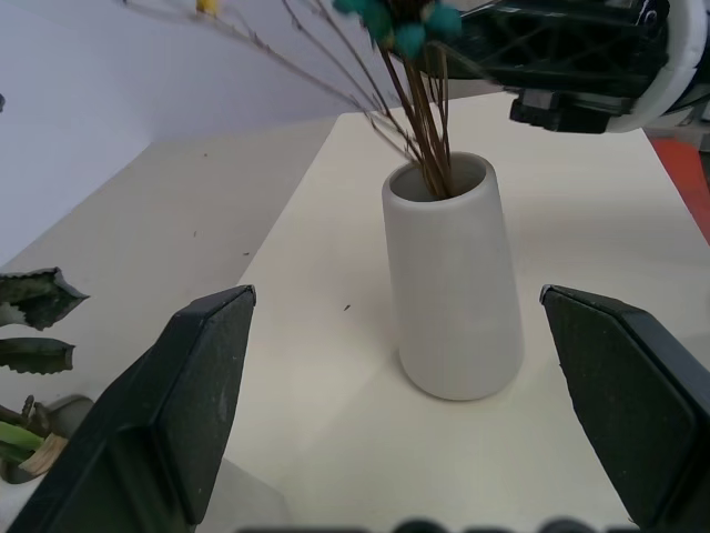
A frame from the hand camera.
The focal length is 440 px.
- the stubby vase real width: 7 cm
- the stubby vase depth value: 22 cm
